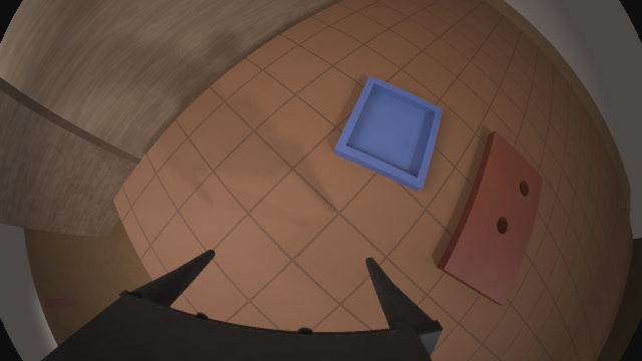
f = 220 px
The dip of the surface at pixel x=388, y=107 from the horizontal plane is 0 degrees.
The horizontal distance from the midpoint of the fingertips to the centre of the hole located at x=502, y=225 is 202 mm.
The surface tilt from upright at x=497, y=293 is 89 degrees.
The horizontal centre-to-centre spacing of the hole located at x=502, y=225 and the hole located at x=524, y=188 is 59 mm.
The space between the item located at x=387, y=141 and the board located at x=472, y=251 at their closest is 54 mm.
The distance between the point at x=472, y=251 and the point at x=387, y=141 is 130 mm.
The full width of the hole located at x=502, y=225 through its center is 18 mm.
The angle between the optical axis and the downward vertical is 13 degrees.
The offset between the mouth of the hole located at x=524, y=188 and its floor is 12 mm.
